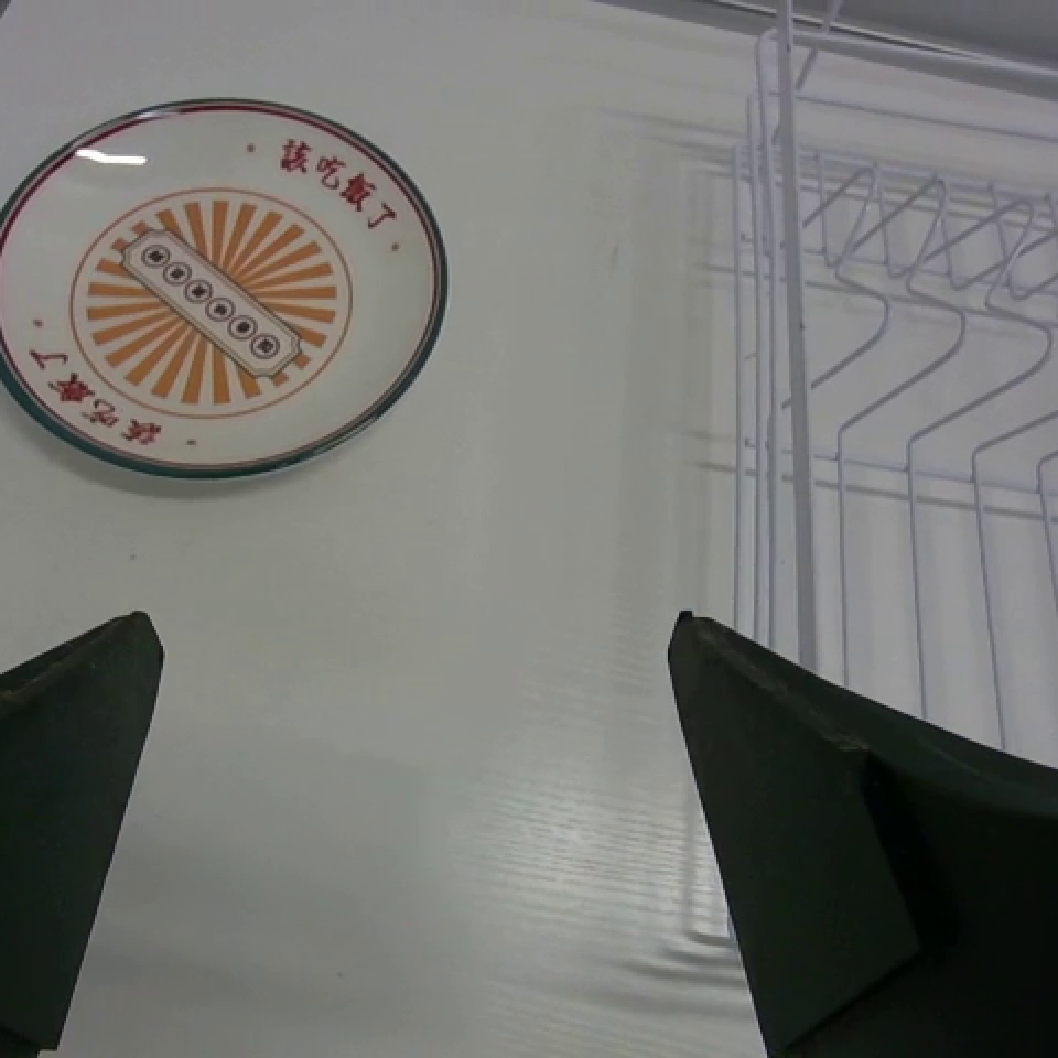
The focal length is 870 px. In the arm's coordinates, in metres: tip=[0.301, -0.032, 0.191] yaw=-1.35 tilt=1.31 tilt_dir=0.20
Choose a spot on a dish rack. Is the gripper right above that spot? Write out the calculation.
Dish rack: pixel (942, 318)
Where the gripper would land: (376, 795)
Error right in the picture ≈ 0.279 m
Error up in the picture ≈ 0.233 m
Picture right, in the arm's axes = (cos(yaw), sin(yaw)) = (cos(-1.35), sin(-1.35)) = (0.219, -0.976)
Picture up, in the arm's axes = (-sin(yaw), cos(yaw)) = (0.976, 0.219)
Move = error right · picture right + error up · picture up = 0.279 · (0.219, -0.976) + 0.233 · (0.976, 0.219) = (0.289, -0.221) m
Target = tip + move = (0.301, -0.032) + (0.289, -0.221) = (0.590, -0.253) m
Length of the move = √(0.289² + (-0.221)²) = 0.364 m
Lined up (within 0.02 m)? 0.364 ≥ 0.02, so no
